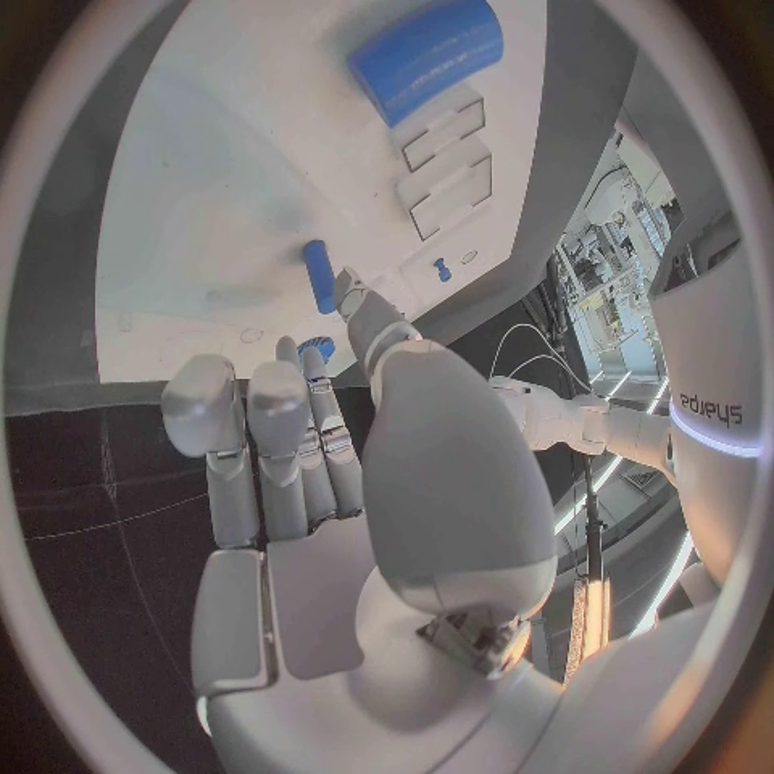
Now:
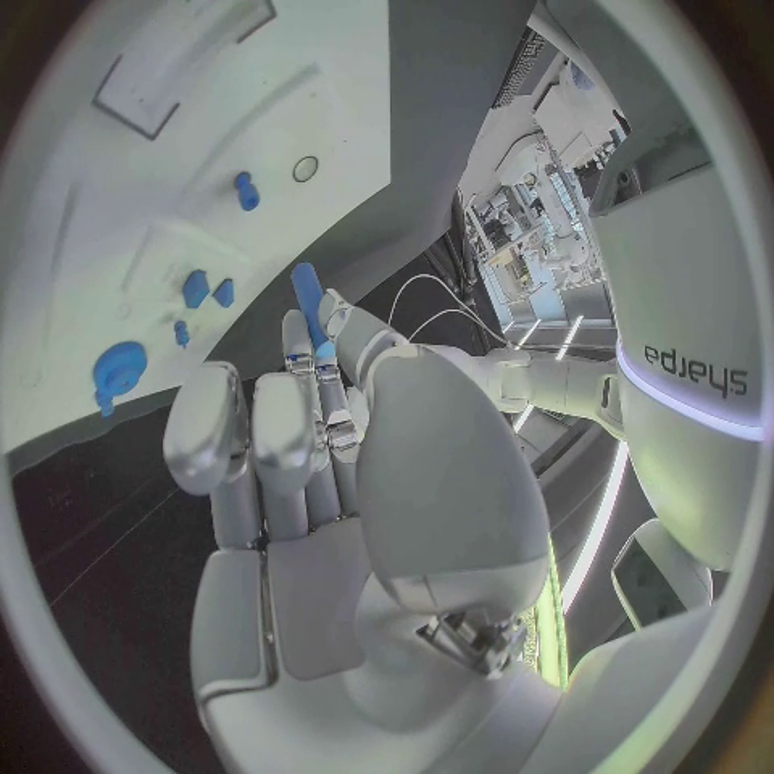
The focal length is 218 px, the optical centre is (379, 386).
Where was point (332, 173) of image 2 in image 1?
[479, 256]
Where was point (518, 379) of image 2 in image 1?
[598, 424]
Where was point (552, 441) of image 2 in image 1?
[629, 510]
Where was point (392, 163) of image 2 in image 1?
[512, 246]
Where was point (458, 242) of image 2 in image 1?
[552, 291]
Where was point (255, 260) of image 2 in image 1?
[418, 304]
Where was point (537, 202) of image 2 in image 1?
[627, 241]
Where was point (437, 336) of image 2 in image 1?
[530, 379]
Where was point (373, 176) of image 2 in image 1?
[500, 255]
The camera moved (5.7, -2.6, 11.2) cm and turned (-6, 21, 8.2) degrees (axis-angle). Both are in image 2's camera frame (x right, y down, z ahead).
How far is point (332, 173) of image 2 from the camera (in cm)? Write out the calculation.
In image 1: (479, 256)
Lens distortion: too large to triangulate
Depth by eye ≈ 15.8 cm
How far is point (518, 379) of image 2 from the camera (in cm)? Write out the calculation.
In image 1: (598, 424)
Lens distortion: too large to triangulate
Depth by eye ≈ 40.2 cm
